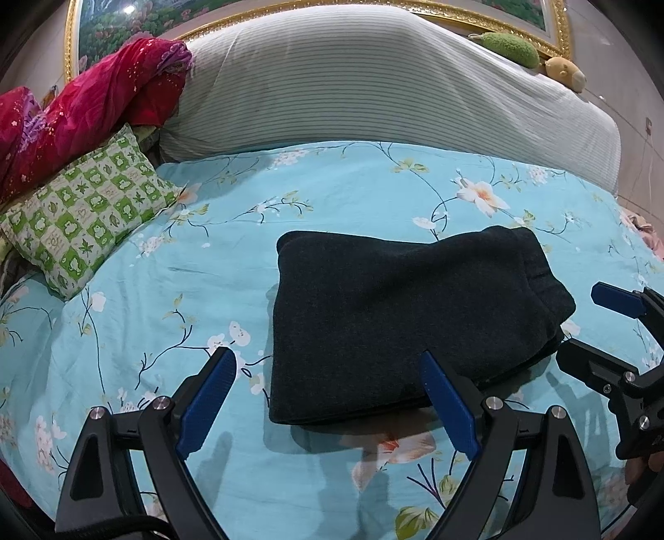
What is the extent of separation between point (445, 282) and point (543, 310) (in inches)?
3.47

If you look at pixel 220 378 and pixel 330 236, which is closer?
pixel 220 378

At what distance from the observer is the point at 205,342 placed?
21.3 centimetres

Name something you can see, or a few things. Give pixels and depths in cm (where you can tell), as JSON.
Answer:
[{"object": "red quilt", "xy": [91, 103]}, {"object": "large striped grey bolster", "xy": [373, 79], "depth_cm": 39.7}, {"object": "green checked pillow", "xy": [83, 207]}, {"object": "turquoise floral bedsheet", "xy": [232, 257], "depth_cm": 30.4}]

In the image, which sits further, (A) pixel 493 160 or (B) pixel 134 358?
(A) pixel 493 160

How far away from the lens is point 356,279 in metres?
0.183

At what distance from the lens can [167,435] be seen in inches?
2.10

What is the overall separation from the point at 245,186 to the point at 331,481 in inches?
18.04

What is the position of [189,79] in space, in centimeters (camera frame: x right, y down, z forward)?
(-31.9, -46.7, 39.8)

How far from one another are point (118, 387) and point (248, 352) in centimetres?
14.3

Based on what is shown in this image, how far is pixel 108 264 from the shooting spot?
293 mm

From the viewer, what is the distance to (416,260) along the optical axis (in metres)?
0.184

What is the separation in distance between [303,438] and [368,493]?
0.195 ft

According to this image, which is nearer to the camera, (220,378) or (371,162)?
(220,378)

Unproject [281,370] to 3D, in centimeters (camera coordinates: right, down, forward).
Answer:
(-2.6, 5.3, 14.3)

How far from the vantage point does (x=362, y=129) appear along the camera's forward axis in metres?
0.475

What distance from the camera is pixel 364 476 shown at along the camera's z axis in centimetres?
12.8

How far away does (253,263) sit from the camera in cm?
29.3
